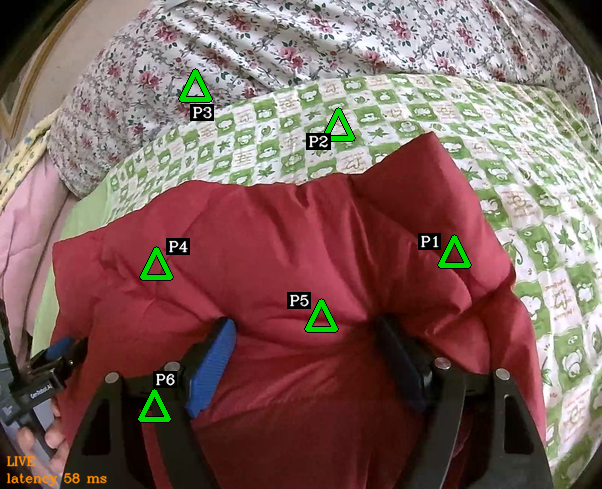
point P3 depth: 31.1 centimeters
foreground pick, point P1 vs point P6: point P6
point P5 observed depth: 10.5 centimeters
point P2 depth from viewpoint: 28.9 centimeters
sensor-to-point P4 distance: 11.8 centimeters
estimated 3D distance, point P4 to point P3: 40.0 centimeters
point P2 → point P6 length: 34.9 centimeters
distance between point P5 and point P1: 6.8 centimeters
